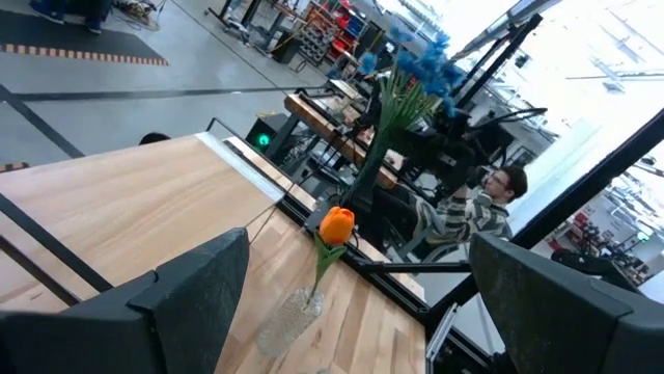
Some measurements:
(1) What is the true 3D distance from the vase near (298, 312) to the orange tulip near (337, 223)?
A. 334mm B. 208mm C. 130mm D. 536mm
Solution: B
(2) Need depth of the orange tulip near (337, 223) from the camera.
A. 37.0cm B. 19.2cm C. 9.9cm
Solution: A
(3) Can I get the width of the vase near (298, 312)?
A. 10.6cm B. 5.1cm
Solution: B
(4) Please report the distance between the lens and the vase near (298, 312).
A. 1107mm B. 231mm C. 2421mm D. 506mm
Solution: D
